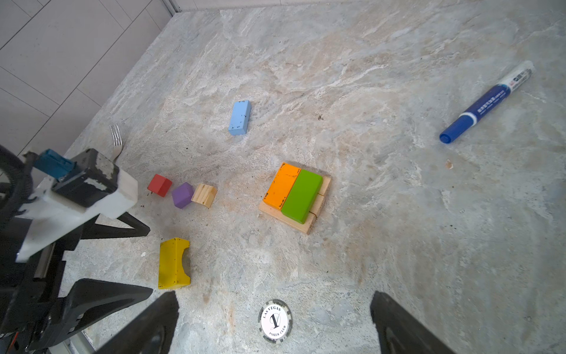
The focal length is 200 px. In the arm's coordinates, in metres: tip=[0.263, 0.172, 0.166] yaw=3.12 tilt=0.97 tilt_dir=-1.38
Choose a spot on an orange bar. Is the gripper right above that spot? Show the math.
Orange bar: pixel (281, 185)
Spot straight below the gripper: (310, 301)
Error right in the picture ≈ -0.021 m
Error up in the picture ≈ 0.126 m
Picture right, in the arm's axes = (cos(yaw), sin(yaw)) = (cos(3.12), sin(3.12)) = (-1.000, 0.022)
Picture up, in the arm's axes = (-sin(yaw), cos(yaw)) = (-0.022, -1.000)
Move = error right × picture right + error up × picture up = -0.021 × (-1.000, 0.022) + 0.126 × (-0.022, -1.000) = (0.018, -0.126) m
Goal = tip + move = (0.263, 0.172) + (0.018, -0.126) = (0.281, 0.046) m
Distance to move = √(0.018² + (-0.126)²) = 0.127 m
Lined up (within 0.02 m)? 0.127 ≥ 0.02, so no
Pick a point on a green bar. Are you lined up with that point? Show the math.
Green bar: pixel (301, 196)
Spot straight below the gripper: (310, 301)
Error right in the picture ≈ 0.004 m
Error up in the picture ≈ 0.107 m
Picture right, in the arm's axes = (cos(yaw), sin(yaw)) = (cos(3.12), sin(3.12)) = (-1.000, 0.022)
Picture up, in the arm's axes = (-sin(yaw), cos(yaw)) = (-0.022, -1.000)
Move = error right × picture right + error up × picture up = 0.004 × (-1.000, 0.022) + 0.107 × (-0.022, -1.000) = (-0.006, -0.107) m
Goal = tip + move = (0.263, 0.172) + (-0.006, -0.107) = (0.257, 0.065) m
Distance to move = √((-0.006)² + (-0.107)²) = 0.107 m
Lined up (within 0.02 m)? 0.107 ≥ 0.02, so no
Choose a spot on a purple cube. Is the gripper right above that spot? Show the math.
Purple cube: pixel (183, 195)
Spot straight below the gripper: (310, 301)
Error right in the picture ≈ -0.189 m
Error up in the picture ≈ 0.143 m
Picture right, in the arm's axes = (cos(yaw), sin(yaw)) = (cos(3.12), sin(3.12)) = (-1.000, 0.022)
Picture up, in the arm's axes = (-sin(yaw), cos(yaw)) = (-0.022, -1.000)
Move = error right × picture right + error up × picture up = -0.189 × (-1.000, 0.022) + 0.143 × (-0.022, -1.000) = (0.186, -0.147) m
Goal = tip + move = (0.263, 0.172) + (0.186, -0.147) = (0.449, 0.025) m
Distance to move = √(0.186² + (-0.147)²) = 0.237 m
Lined up (within 0.02 m)? 0.237 ≥ 0.02, so no
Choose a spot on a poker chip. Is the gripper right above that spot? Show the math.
Poker chip: pixel (275, 320)
Spot straight below the gripper: (310, 301)
Error right in the picture ≈ -0.041 m
Error up in the picture ≈ -0.019 m
Picture right, in the arm's axes = (cos(yaw), sin(yaw)) = (cos(3.12), sin(3.12)) = (-1.000, 0.022)
Picture up, in the arm's axes = (-sin(yaw), cos(yaw)) = (-0.022, -1.000)
Move = error right × picture right + error up × picture up = -0.041 × (-1.000, 0.022) + (-0.019) × (-0.022, -1.000) = (0.041, 0.018) m
Goal = tip + move = (0.263, 0.172) + (0.041, 0.018) = (0.304, 0.190) m
Distance to move = √(0.041² + 0.018²) = 0.045 m
Lined up (within 0.02 m)? 0.045 ≥ 0.02, so no
